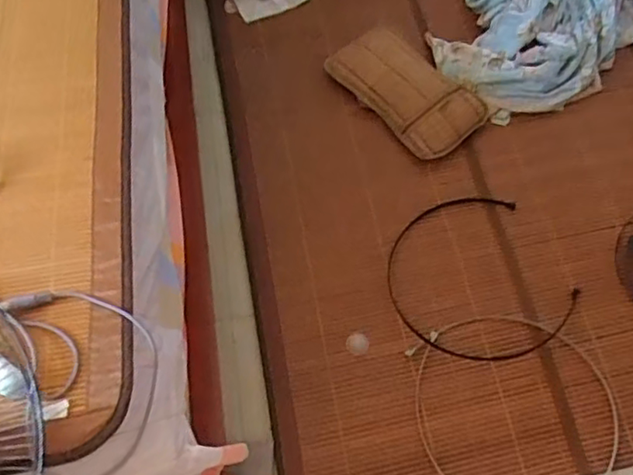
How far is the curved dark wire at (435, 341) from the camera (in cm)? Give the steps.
Edges: (386, 290), (581, 292)
Actual size ≈ 43.9 cm
Size in the image = √((581 - 386)² + (292 - 290)²) = 195 px
Focal length ≈ 600 px
Depth = focal length · actual size / size in the image = 600 · 43.9 / 195 = 135.1 cm
